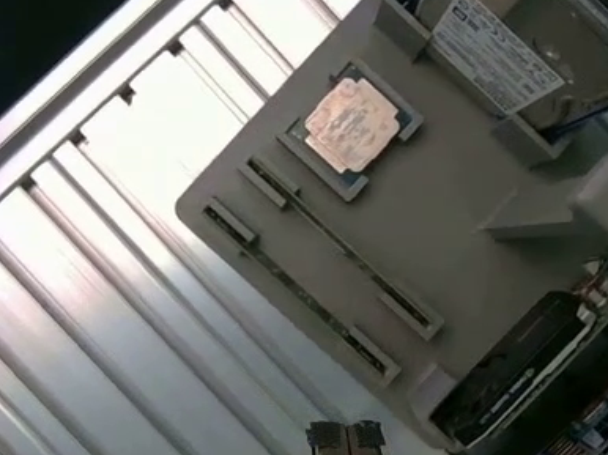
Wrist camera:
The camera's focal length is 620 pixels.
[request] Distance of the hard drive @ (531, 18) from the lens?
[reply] Roughly 251mm.
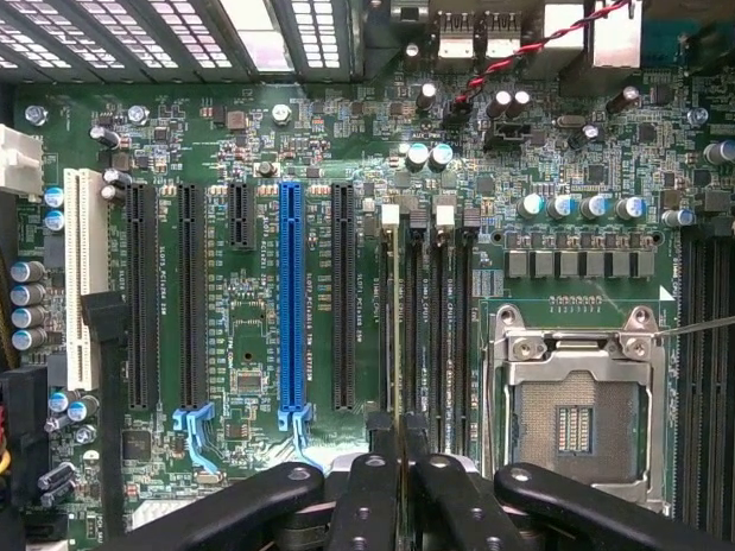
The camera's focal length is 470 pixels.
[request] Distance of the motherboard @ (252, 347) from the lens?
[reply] Roughly 194mm.
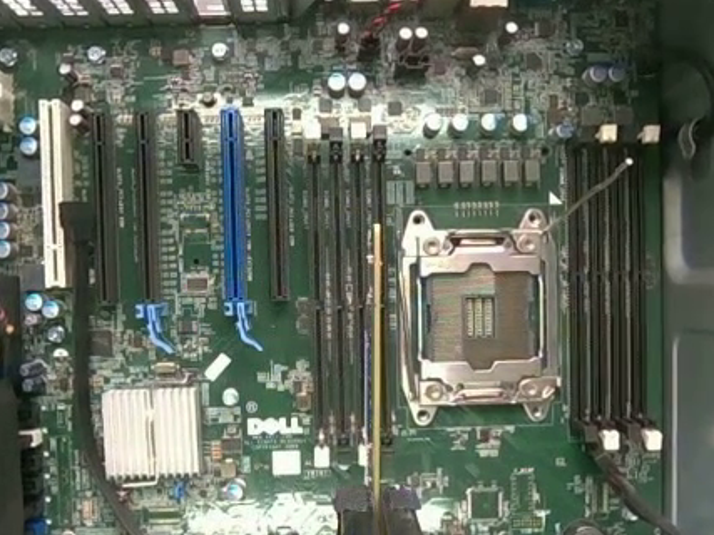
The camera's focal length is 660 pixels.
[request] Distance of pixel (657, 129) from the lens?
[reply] Roughly 308mm.
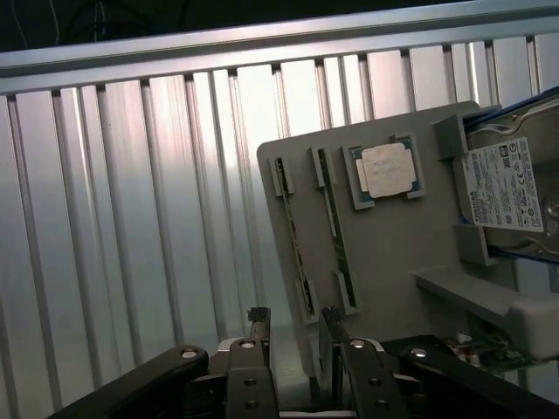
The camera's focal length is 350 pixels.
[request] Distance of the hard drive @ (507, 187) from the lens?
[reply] Roughly 238mm.
